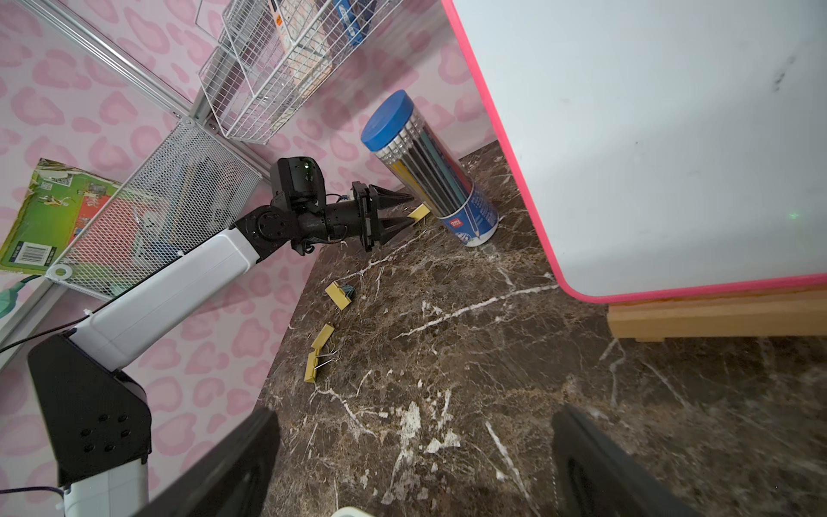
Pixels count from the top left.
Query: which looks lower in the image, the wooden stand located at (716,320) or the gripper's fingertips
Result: The gripper's fingertips
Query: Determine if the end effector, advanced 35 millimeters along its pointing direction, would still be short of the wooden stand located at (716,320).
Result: Yes
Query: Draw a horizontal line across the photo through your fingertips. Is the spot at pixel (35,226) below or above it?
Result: Above
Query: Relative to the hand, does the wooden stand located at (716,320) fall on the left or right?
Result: Right
